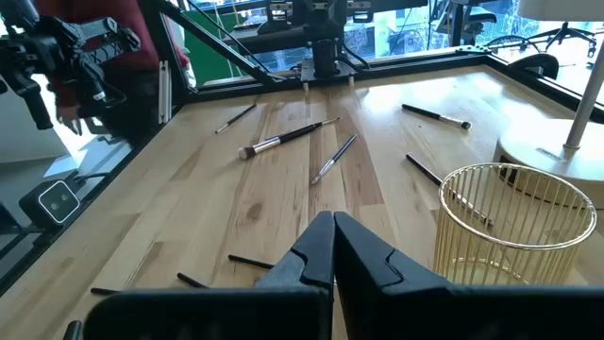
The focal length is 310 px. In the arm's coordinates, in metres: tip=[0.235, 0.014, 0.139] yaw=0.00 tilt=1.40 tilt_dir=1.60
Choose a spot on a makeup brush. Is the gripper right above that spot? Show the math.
Makeup brush: pixel (248, 151)
Where the gripper would land: below the image
Error right in the image: about -0.125 m
Error up in the image: about 0.343 m
Image right, in the arm's axes = (cos(yaw), sin(yaw)) = (cos(0.00), sin(0.00)) = (1.000, 0.000)
Image up, in the arm's axes = (-sin(yaw), cos(yaw)) = (0.000, 1.000)
Move = error right * image right + error up * image up = -0.125 * (1.000, 0.000) + 0.343 * (0.000, 1.000) = (-0.125, 0.343) m
New position = tip + move = (0.235, 0.014) + (-0.125, 0.343) = (0.110, 0.357) m
Distance to move = sqrt((-0.125)^2 + 0.343^2) = 0.365 m
Lined up (within 0.02 m)? 0.365 >= 0.02, so no
